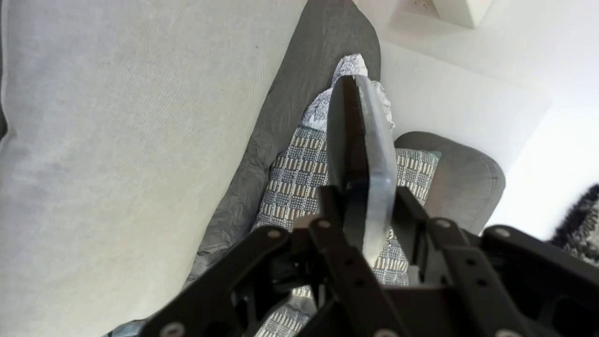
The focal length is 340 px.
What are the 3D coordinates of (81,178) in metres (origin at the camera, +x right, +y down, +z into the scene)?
(-0.233, 0.008, 0.363)

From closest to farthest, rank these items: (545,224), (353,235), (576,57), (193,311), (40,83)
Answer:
(193,311) → (353,235) → (40,83) → (576,57) → (545,224)

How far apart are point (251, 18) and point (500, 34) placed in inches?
34.04

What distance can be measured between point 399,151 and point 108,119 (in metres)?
0.732

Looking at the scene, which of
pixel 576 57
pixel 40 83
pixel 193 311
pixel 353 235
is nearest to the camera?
pixel 193 311

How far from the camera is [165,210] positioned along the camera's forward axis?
47.2 cm

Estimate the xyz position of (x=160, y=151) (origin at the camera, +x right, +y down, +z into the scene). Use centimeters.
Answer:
(-16.2, -2.2, 39.4)

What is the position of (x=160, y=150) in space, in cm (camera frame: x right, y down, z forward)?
(-16.1, -2.4, 39.2)

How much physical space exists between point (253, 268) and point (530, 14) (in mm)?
1132

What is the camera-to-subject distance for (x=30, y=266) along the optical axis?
0.401 meters

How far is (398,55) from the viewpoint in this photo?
1.123 metres

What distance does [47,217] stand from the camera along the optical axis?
1.232 ft

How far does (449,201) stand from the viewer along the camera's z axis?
945 millimetres

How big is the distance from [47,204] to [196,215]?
0.662 feet

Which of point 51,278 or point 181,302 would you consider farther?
point 51,278

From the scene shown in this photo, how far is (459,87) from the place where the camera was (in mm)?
1037

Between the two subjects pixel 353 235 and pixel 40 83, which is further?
pixel 40 83

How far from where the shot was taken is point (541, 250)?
0.356 feet

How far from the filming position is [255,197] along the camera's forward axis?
0.977 meters

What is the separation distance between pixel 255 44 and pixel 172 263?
1.270 feet

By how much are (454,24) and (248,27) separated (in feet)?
2.820

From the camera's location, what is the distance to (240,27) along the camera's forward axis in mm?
390
